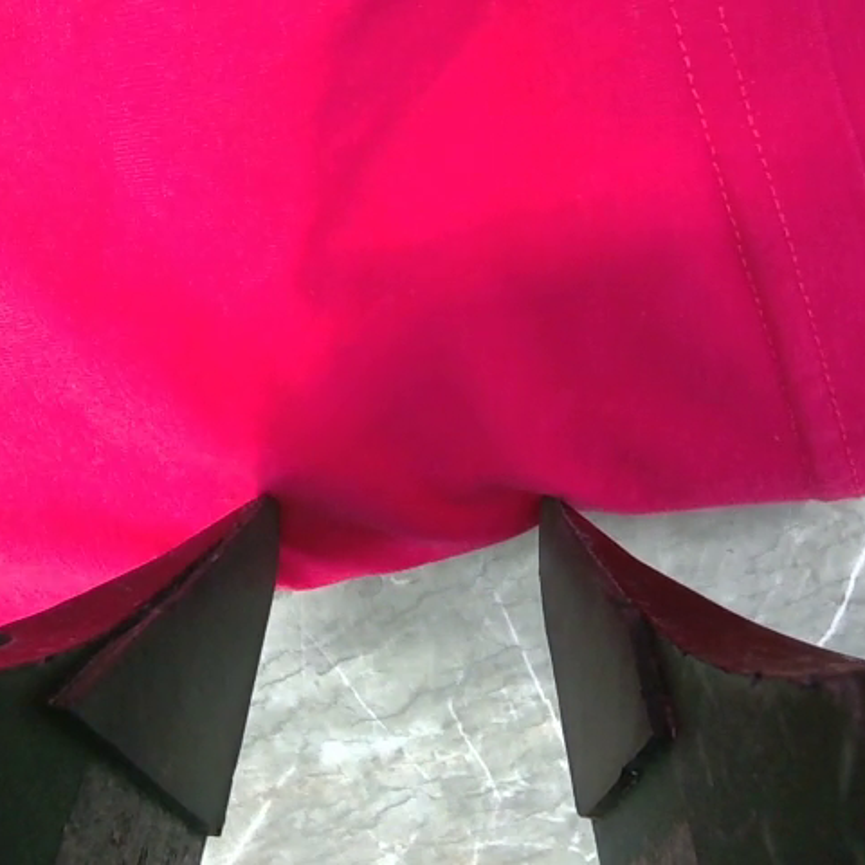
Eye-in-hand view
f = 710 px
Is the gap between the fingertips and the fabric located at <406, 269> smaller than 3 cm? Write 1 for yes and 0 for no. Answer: 0
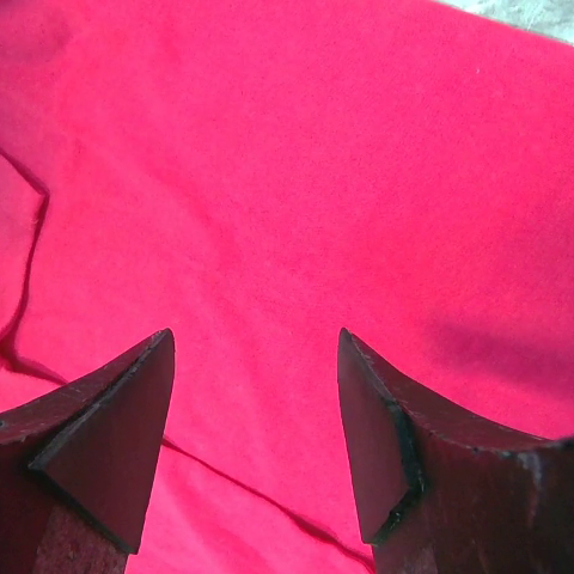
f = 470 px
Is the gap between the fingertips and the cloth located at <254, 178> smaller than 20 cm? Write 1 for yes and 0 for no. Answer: 1
